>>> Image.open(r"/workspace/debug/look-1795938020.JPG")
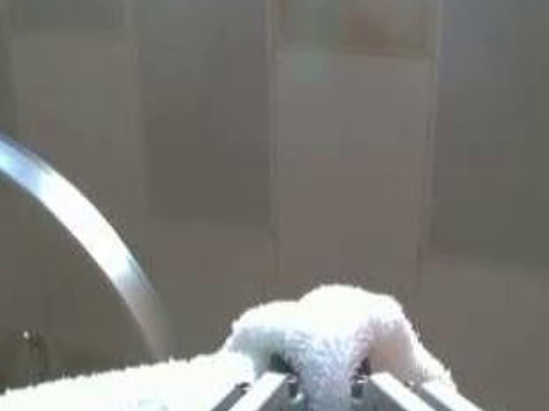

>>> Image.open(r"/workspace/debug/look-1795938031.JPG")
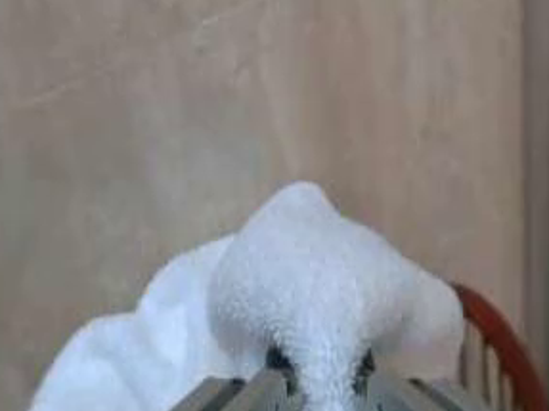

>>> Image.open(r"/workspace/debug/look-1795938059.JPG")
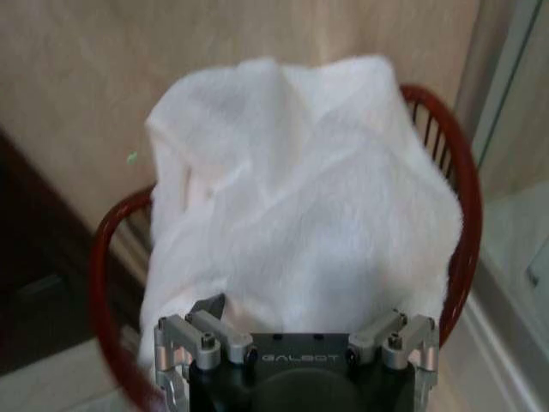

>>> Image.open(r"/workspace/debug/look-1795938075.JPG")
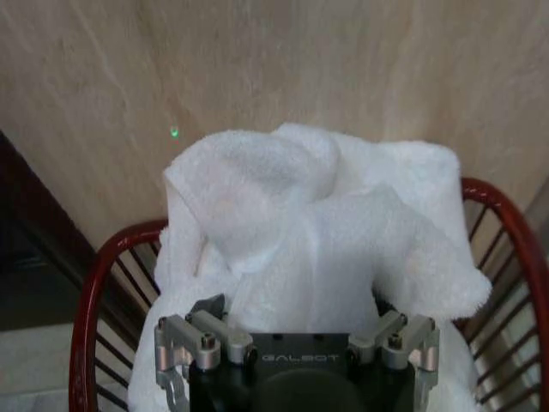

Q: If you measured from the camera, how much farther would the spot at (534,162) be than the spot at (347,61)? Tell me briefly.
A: About 2.4 in further away.
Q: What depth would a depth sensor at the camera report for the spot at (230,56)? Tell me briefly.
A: Its depth is about 8.6 in.
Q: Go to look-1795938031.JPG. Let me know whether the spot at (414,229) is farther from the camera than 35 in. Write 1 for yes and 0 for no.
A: 0
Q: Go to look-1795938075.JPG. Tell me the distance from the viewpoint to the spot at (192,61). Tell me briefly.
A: It's about 8.7 in away.
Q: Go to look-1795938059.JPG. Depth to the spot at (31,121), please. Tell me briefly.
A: Looks like 11.6 in.
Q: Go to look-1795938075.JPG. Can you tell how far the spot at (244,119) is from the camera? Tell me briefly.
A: 10.0 in, roughly.
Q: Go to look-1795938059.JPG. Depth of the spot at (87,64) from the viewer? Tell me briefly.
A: I'd say 10.9 in.
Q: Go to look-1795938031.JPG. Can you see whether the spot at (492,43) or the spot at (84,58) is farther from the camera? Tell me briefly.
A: That would be the spot at (492,43).
